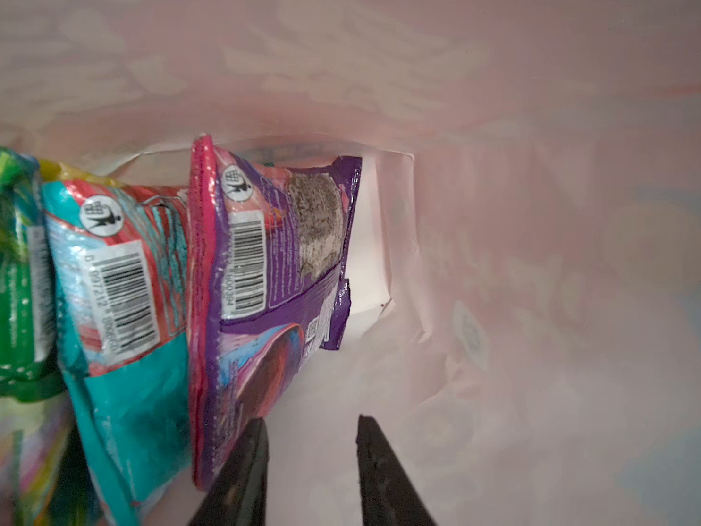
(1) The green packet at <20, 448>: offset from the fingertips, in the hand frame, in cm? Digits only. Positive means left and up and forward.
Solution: [+9.1, -0.6, +0.0]
